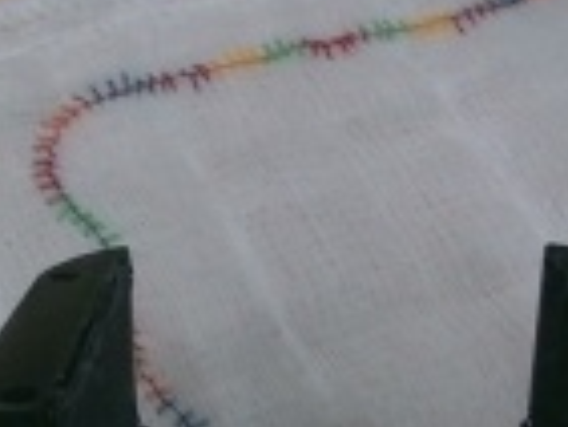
1. Roughly how far is the point at [263, 102] from the point at [102, 98] in the actual scene (centimetres)?
~3.0 cm
2. Along the viewing direction, how far away is the point at [102, 98] (centimetres)?
Somewhere near 16.2 cm.
3. What is the true 3D distance from the point at [541, 50] to the point at [521, 126] (centimetres)?
I'd say 2.2 cm.
4. From the camera, how far is the point at [368, 199] (centimetres)?
Estimated at 15.8 cm.
5. Give me the depth of the point at [151, 22]. (in centimetres)
17.4 cm, roughly.
